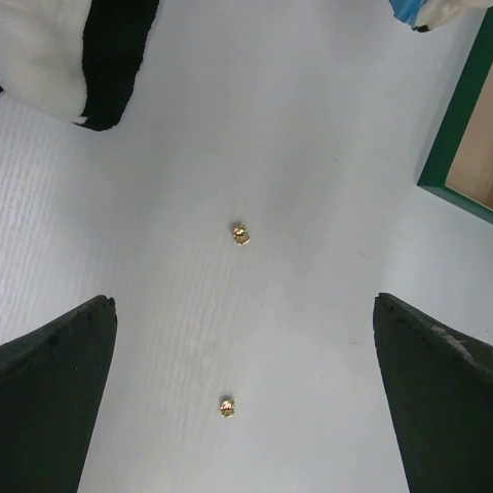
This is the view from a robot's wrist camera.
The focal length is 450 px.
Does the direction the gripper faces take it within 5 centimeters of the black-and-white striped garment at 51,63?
No.

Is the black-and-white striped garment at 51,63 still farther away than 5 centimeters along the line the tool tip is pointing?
Yes.

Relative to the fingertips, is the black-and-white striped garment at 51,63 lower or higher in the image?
Higher.

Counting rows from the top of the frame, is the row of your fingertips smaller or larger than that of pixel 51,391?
Smaller.

